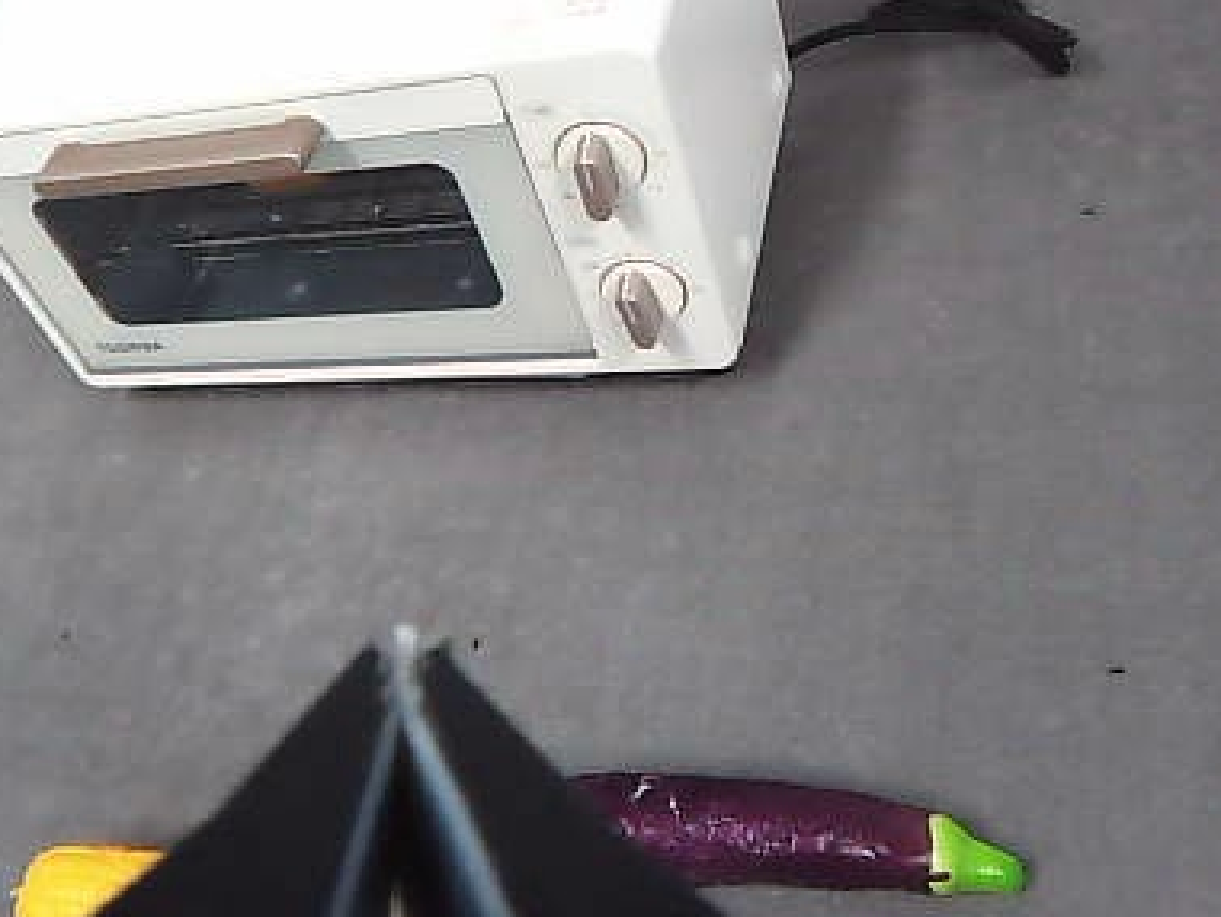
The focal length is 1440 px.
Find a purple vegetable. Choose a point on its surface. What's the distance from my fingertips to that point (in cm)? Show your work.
Where the fingertips would meet: at (412, 678), depth: about 13.4 cm
Purple vegetable: at (773, 832), depth: about 48.9 cm
Ahead = object depth - fingertip depth = 48.9 - 13.4 = 35.5 cm
Right of the fingertips: about 12.2 cm
Down from the fingertips: about 12.0 cm
Distance = sqrt(ahead^2 + right^2 + down^2) = sqrt(35.5^2 + 12.2^2 + 12.0^2) = 39.4 cm
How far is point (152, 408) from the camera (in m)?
0.792
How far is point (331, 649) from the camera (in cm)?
64.4
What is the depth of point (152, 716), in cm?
65.3
